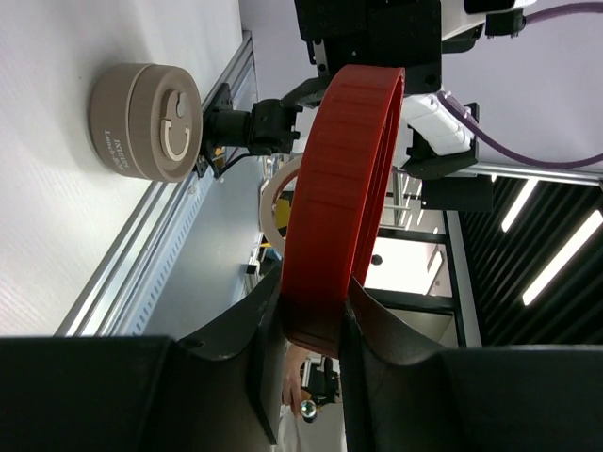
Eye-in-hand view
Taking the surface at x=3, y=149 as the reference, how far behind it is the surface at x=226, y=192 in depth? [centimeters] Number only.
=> 52.1
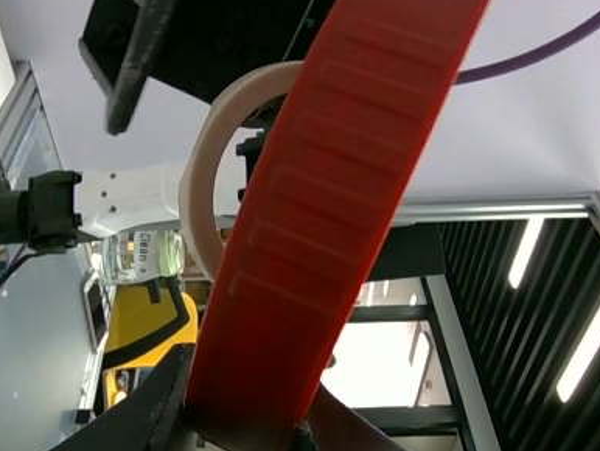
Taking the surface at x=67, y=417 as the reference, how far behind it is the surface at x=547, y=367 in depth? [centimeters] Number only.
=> 281.0
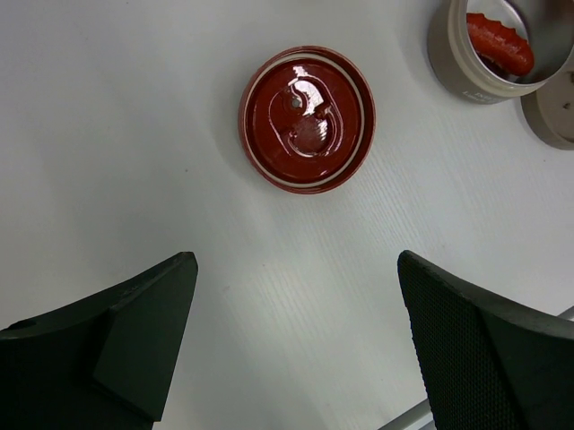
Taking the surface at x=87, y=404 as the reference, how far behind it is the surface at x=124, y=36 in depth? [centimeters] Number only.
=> 20.9
